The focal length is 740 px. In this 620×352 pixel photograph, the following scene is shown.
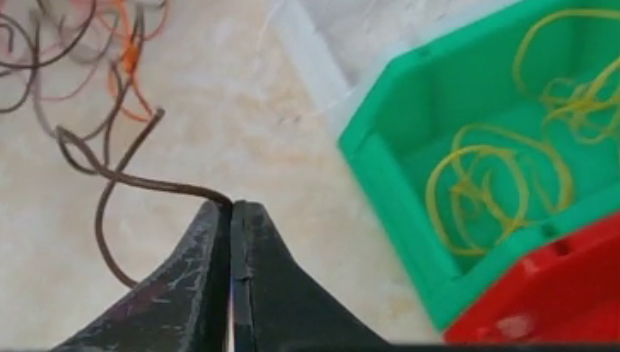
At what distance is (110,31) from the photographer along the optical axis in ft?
1.793

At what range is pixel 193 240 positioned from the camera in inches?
4.67

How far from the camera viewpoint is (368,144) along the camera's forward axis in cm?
39.6

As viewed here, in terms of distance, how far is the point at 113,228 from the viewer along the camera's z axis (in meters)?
0.456

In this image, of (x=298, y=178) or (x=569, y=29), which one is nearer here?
(x=569, y=29)

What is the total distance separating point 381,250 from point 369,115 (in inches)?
2.98

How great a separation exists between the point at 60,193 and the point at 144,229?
2.81 inches

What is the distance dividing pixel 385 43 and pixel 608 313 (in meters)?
0.210

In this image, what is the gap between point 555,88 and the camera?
42.2 centimetres

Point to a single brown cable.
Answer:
[111, 147]

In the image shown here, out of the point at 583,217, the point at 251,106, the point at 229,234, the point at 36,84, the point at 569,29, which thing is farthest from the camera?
the point at 36,84

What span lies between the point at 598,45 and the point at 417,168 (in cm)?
11.6

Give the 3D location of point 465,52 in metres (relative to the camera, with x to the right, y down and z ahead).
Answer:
(0.078, -0.064, 0.379)

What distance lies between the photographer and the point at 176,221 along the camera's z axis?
450mm

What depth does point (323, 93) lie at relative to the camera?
16.91 inches

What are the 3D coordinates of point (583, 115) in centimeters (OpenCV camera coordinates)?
(14.8, -3.4, 41.1)

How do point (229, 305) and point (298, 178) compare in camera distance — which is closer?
point (229, 305)

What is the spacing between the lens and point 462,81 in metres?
0.396
